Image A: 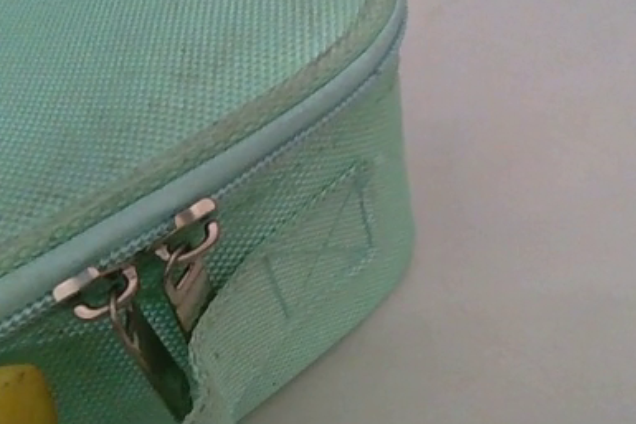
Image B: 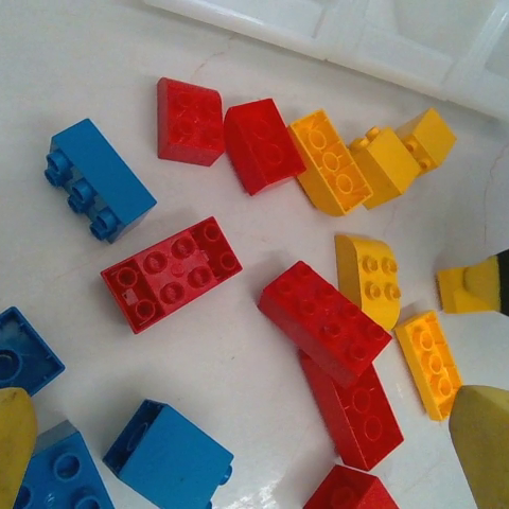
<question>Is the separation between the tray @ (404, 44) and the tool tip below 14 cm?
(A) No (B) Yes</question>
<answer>A</answer>
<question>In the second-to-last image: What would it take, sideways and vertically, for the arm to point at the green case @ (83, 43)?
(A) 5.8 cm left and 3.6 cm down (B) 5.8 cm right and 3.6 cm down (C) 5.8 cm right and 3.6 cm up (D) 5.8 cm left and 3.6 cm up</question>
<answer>D</answer>
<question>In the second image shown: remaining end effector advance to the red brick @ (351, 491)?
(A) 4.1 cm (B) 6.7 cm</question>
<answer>B</answer>
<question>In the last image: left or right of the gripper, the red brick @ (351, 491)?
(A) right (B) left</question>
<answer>A</answer>
